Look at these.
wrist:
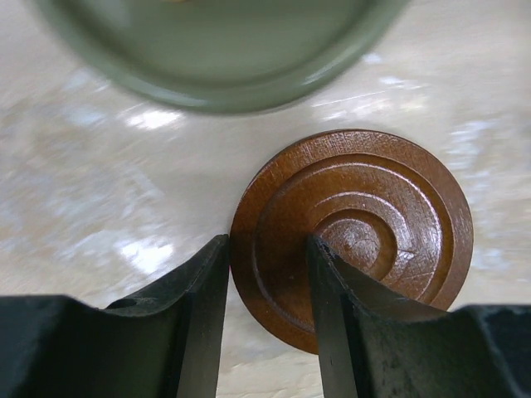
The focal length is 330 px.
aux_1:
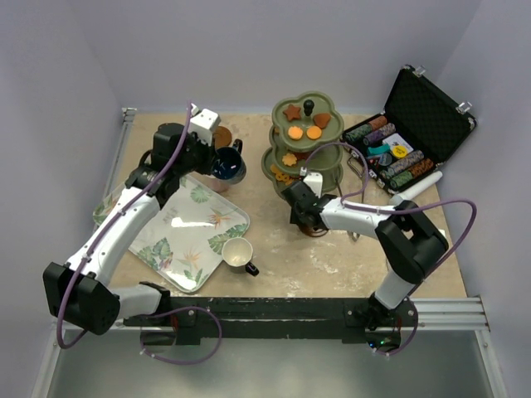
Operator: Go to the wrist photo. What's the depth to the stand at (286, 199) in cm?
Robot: Roughly 15cm.
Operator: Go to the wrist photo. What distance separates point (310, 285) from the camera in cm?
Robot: Roughly 13cm.
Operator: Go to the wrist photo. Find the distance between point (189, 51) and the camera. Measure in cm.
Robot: Roughly 13cm.
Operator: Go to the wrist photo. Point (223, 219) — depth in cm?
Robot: Roughly 16cm.
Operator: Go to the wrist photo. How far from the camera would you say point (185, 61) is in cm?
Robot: Roughly 13cm.
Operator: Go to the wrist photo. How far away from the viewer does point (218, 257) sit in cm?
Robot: Roughly 12cm.
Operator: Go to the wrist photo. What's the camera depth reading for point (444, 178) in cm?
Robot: Roughly 14cm.
